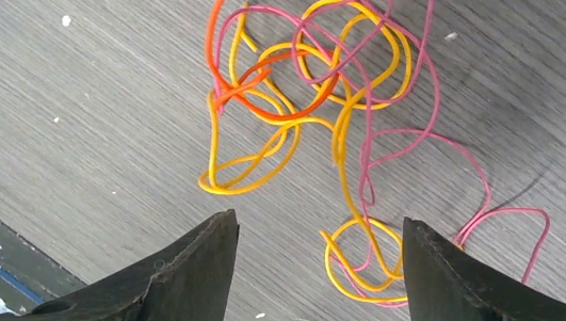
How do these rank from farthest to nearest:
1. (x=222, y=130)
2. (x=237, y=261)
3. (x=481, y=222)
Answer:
(x=237, y=261) > (x=222, y=130) > (x=481, y=222)

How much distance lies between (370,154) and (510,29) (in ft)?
0.235

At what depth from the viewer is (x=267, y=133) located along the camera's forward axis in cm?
20.8

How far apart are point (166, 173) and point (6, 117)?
0.109 m

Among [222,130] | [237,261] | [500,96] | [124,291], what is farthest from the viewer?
[237,261]

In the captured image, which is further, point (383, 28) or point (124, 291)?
point (383, 28)

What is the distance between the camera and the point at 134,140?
0.246 m

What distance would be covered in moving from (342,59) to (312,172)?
5.6 centimetres

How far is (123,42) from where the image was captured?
0.714ft

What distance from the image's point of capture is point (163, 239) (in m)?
0.278

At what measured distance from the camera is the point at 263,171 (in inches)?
8.64

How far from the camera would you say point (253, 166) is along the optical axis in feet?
0.693

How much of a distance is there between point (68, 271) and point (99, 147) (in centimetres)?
13.2

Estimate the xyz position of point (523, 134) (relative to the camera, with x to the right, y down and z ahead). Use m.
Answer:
(0.087, -0.009, 0.159)

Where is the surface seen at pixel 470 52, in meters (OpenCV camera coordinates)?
(0.065, -0.037, 0.154)

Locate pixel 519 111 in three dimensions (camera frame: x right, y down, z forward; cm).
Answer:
(8.4, -1.7, 15.6)

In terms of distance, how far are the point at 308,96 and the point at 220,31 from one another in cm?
4.4

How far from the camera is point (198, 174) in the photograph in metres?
0.239

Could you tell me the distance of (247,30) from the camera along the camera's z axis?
0.187m

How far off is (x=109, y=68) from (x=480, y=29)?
0.168m

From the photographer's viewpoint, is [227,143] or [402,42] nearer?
[402,42]

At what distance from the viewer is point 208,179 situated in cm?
23.5
